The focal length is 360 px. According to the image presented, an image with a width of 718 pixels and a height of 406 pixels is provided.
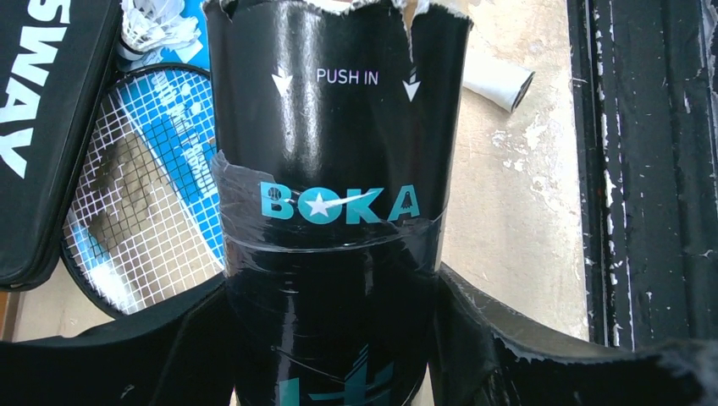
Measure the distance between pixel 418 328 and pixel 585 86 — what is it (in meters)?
0.245

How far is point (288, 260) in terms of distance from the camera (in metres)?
0.082

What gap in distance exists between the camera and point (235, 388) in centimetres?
11.0

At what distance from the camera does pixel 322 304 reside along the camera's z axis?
3.37 inches

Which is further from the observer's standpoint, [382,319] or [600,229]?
[600,229]

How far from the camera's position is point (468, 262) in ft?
0.867

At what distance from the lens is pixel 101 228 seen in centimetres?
31.2

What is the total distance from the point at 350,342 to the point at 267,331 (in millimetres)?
21

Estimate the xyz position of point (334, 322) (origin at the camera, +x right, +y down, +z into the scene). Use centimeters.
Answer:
(-0.7, 2.8, 8.8)

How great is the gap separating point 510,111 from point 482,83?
29 mm

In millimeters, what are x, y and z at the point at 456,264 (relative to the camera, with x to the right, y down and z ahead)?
(68, 42, 266)

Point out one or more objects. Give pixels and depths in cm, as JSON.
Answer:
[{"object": "long black tube", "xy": [334, 169], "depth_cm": 7.5}]

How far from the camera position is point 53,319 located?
0.360 metres

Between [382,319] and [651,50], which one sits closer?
[382,319]

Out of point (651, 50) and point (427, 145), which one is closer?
point (427, 145)

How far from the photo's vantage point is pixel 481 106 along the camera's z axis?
0.914 feet

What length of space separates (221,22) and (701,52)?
308mm

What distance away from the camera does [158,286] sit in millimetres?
298
